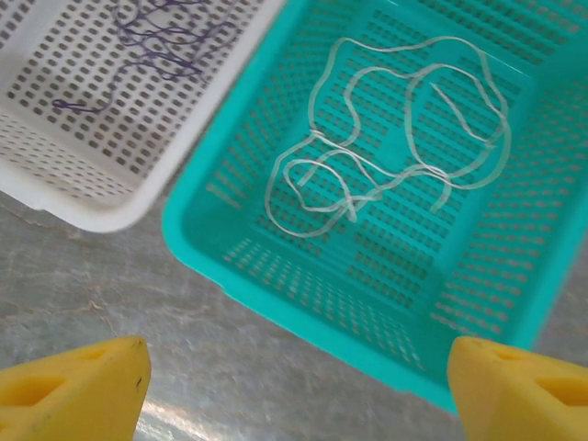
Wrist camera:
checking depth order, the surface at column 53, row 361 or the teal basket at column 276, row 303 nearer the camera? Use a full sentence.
Looking at the surface at column 53, row 361 and the teal basket at column 276, row 303, what sits nearer the lens is the surface at column 53, row 361.
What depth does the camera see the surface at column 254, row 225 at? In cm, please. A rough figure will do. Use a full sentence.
The surface at column 254, row 225 sits 34 cm from the camera.
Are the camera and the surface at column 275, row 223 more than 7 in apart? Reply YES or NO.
YES.
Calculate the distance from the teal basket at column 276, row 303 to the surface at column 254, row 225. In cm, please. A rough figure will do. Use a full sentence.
The 3D distance between the teal basket at column 276, row 303 and the surface at column 254, row 225 comes to 12 cm.
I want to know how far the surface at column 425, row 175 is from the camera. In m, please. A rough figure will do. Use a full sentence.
In this image, the depth of the surface at column 425, row 175 is roughly 0.35 m.
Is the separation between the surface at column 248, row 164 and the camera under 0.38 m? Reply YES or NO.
YES.
